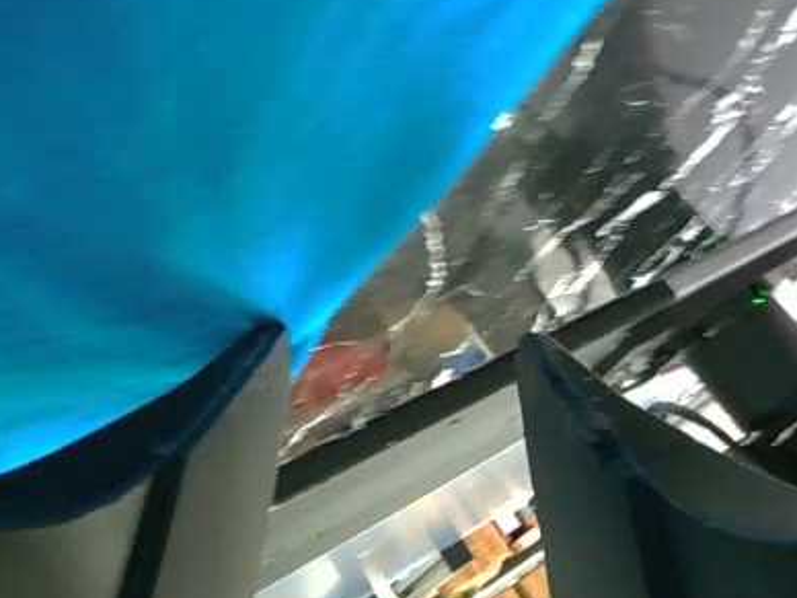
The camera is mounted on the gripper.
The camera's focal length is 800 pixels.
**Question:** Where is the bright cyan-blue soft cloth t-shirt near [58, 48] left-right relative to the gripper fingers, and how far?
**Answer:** Left by 3.0 cm.

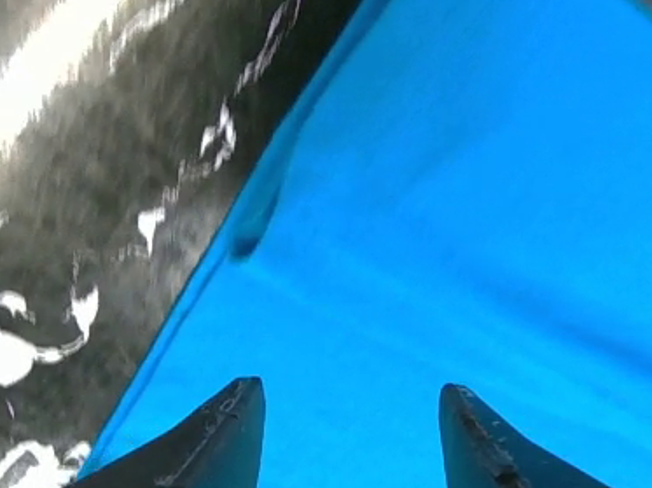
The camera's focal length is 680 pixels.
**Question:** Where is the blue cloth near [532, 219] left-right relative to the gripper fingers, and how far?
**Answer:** Right by 5.5 cm.

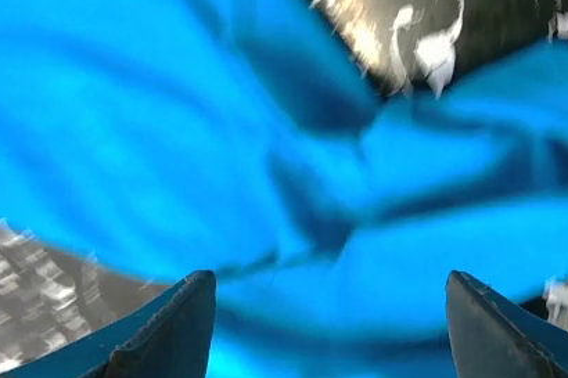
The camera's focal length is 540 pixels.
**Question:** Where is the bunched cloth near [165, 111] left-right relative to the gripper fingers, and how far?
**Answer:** Left by 7.9 cm.

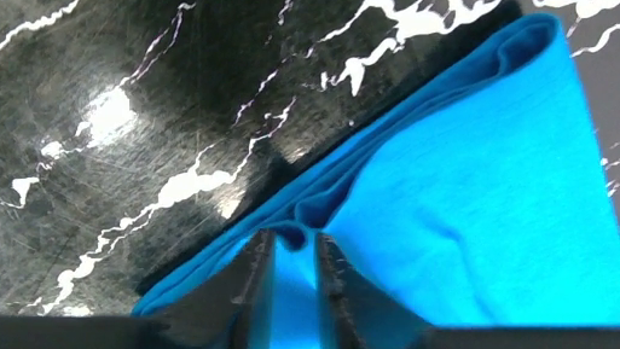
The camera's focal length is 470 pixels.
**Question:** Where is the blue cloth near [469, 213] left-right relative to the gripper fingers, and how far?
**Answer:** Right by 7.8 cm.

